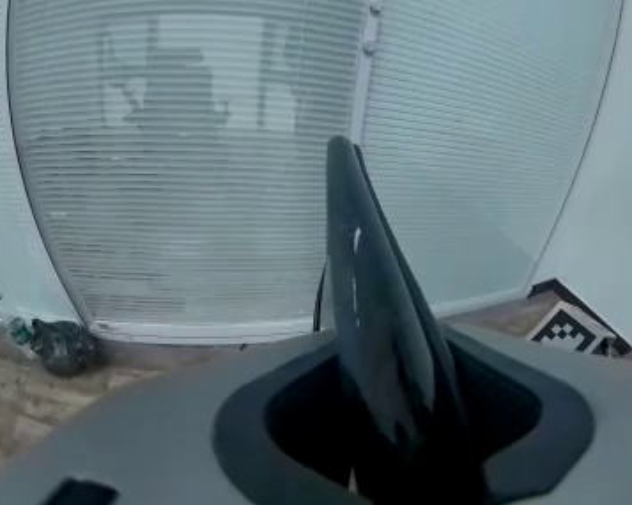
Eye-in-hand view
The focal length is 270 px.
Question: What's the distance to the point at x=227, y=22 from the camera position? In mm, please. Answer in a sentence.
Answer: I'd estimate 532 millimeters.

Question: What's the distance to the point at x=480, y=279 from the camera position? In mm, please. Answer in a sentence.
Answer: I'd estimate 1164 millimeters.

Question: What's the distance to the point at x=519, y=46 from the camera position? In mm, please. Answer in a sentence.
Answer: I'd estimate 535 millimeters.

Question: What's the distance to the point at x=542, y=100 from the camera position? In mm, please. Answer in a sentence.
Answer: I'd estimate 644 millimeters.

Question: What's the distance to the point at x=480, y=271 from the camera position? In mm, please. Answer in a sentence.
Answer: I'd estimate 1136 millimeters.

Question: What's the distance to the point at x=427, y=139 from the camera position? In mm, please. Answer in a sentence.
Answer: I'd estimate 735 millimeters.

